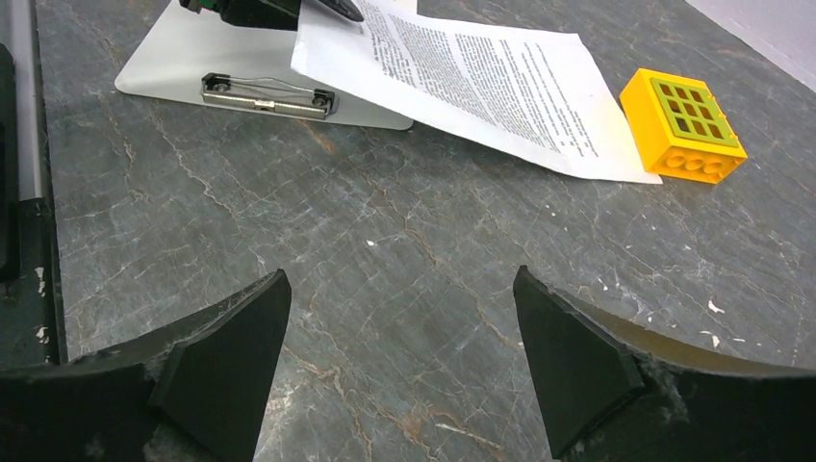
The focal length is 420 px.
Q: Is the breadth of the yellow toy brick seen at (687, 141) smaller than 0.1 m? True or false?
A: true
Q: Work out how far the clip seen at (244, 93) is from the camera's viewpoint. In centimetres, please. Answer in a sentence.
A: From where the picture was taken, the clip seen at (244, 93) is about 31.1 cm away.
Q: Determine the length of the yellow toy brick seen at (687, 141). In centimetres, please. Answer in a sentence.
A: The estimate for the length of the yellow toy brick seen at (687, 141) is 11.2 cm.
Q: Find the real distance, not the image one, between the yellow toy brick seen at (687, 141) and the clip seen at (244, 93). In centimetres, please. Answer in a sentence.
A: In the real scene, the yellow toy brick seen at (687, 141) and the clip seen at (244, 93) are separated by 33.5 cm, point to point.
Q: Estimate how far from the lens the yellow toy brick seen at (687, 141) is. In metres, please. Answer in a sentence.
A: The camera sees the yellow toy brick seen at (687, 141) at a depth of 0.311 m.
